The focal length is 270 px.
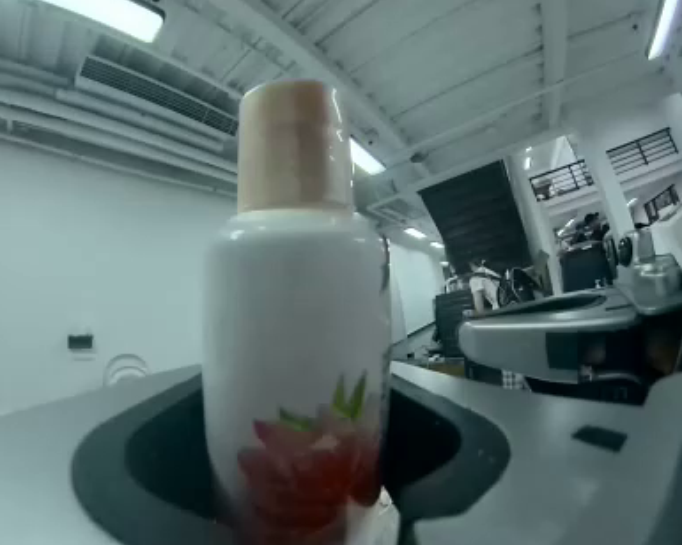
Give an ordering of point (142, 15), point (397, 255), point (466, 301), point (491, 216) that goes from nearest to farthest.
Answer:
point (142, 15)
point (466, 301)
point (491, 216)
point (397, 255)

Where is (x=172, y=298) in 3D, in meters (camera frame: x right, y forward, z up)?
(-1.464, 2.088, -0.270)

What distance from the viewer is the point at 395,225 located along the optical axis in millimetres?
5083

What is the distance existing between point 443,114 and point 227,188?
2.507 m

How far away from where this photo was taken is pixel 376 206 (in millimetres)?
4059

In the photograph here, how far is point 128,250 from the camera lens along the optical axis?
1.790 m

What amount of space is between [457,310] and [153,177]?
12.840ft

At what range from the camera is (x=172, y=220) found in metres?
2.144

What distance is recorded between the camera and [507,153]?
10.094 feet

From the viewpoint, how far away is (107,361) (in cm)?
156.3

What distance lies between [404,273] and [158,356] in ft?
16.178

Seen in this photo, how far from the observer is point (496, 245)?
14.623ft

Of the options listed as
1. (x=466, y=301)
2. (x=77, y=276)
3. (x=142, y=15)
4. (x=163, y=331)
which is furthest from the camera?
(x=466, y=301)

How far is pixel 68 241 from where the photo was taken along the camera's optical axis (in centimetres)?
138.4

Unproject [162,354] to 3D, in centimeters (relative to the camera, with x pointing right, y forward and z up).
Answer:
(-146.9, 194.6, -75.2)

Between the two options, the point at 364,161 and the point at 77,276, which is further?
the point at 364,161

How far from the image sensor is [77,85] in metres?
0.953

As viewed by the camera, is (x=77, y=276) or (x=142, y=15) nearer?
(x=142, y=15)

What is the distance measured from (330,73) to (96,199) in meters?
2.121

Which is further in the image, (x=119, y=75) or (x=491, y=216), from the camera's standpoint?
(x=491, y=216)

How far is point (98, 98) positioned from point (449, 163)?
162.40 inches

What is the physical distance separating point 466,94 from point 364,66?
47.69 inches

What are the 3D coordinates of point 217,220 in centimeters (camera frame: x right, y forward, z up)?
(-129.0, 255.4, 52.7)
